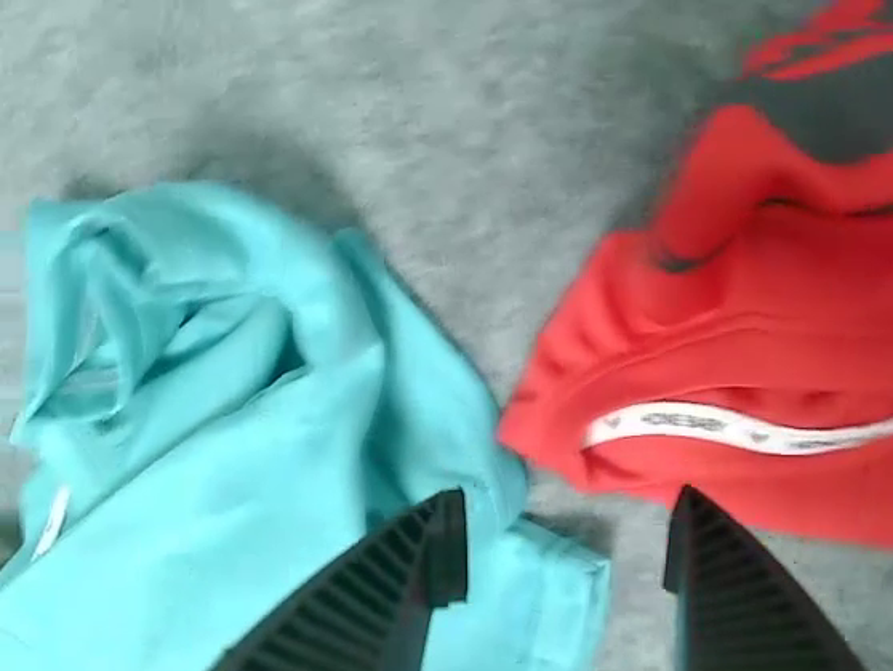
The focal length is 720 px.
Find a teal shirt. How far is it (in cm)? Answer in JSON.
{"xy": [242, 465], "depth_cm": 21.7}
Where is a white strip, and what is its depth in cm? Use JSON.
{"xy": [752, 423], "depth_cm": 21.0}
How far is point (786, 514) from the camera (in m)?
0.221
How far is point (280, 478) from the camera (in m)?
0.224
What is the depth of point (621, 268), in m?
0.210
